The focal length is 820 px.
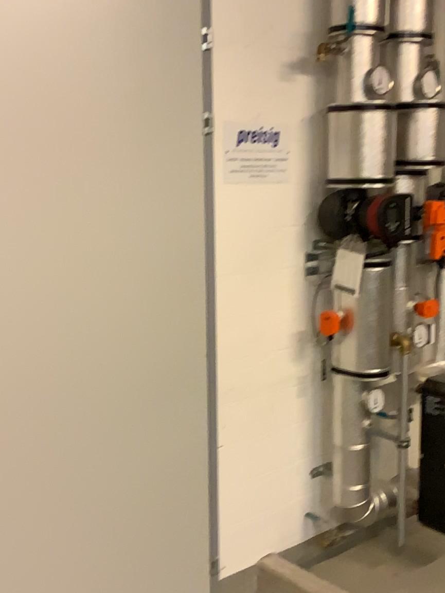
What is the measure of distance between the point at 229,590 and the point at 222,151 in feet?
5.14

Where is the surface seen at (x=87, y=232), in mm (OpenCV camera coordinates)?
(-385, -184, 2378)

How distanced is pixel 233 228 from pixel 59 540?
3.68 feet

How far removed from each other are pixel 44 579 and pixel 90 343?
699mm

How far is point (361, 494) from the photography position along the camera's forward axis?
3093 millimetres

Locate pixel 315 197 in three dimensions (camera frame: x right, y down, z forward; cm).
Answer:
(33, -36, 295)

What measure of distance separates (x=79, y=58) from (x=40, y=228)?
1.57 feet

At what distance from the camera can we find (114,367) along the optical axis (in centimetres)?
249

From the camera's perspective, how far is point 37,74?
221 centimetres

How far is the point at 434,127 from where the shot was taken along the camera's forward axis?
2909mm

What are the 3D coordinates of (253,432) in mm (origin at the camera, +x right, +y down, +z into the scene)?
(110, 488, 2930)

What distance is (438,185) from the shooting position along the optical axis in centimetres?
300

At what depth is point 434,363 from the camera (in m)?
3.22

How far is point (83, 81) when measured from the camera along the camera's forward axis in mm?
2309

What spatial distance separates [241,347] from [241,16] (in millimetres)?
1101

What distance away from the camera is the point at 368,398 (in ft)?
9.63

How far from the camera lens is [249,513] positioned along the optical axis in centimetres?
299
